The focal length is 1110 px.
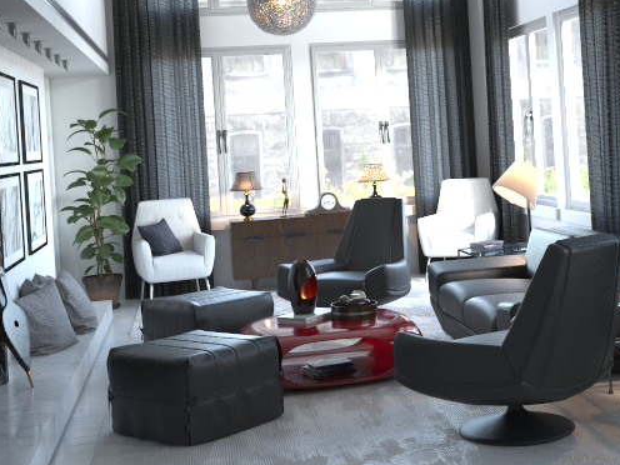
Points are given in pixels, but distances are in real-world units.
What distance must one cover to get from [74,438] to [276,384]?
2.98 feet

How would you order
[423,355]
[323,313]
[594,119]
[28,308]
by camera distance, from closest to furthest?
[423,355], [323,313], [28,308], [594,119]

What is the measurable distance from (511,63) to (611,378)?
15.1ft

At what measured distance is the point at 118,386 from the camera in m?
5.05

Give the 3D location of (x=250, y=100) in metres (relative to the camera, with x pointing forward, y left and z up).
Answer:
(9.67, 0.51, 1.15)

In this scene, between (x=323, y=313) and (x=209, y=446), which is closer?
(x=209, y=446)

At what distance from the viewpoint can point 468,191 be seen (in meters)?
9.55

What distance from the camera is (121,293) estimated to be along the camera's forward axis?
9666 mm

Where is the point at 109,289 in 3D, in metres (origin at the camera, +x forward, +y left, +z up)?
(9.03, 1.56, -0.44)

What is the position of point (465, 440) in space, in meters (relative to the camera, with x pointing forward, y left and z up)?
(4.48, -0.62, -0.83)

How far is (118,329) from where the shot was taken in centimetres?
806

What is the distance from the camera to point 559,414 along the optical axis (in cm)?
476

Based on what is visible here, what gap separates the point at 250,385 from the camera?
196 inches

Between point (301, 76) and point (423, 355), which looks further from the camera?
point (301, 76)

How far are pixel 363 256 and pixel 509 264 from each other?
1.17 metres

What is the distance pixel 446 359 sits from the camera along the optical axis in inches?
170

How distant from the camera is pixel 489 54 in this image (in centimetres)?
946

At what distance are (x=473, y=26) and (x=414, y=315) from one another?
3.35m

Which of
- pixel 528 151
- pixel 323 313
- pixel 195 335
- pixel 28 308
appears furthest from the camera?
pixel 528 151

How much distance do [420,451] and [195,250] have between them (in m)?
5.15

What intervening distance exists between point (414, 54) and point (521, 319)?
5.85 metres

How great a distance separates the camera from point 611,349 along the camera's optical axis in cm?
438

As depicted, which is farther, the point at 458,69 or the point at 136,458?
the point at 458,69
